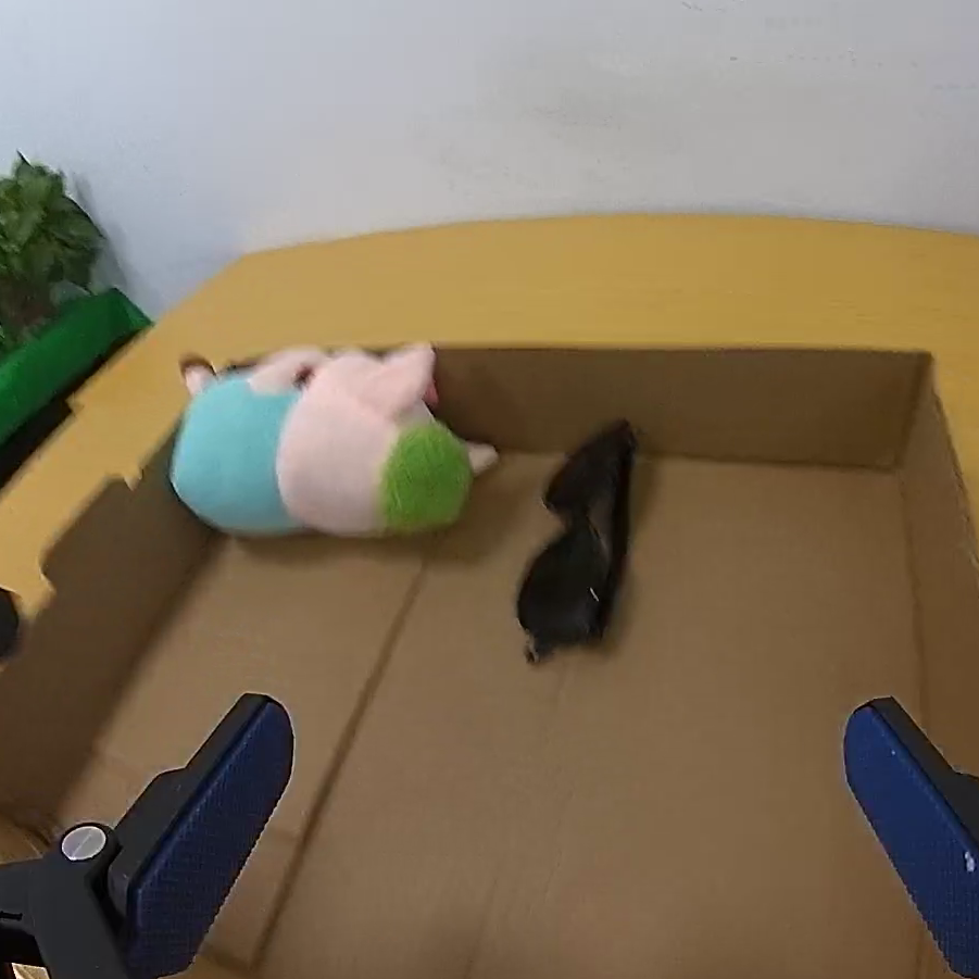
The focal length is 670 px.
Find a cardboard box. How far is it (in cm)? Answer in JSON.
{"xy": [599, 896], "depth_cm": 22.1}
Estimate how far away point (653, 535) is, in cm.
34.8
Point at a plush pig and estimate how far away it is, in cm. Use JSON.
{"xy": [309, 440], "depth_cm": 32.1}
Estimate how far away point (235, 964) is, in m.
0.206
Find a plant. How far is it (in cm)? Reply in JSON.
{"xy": [32, 215], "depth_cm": 74.8}
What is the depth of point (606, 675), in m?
0.293
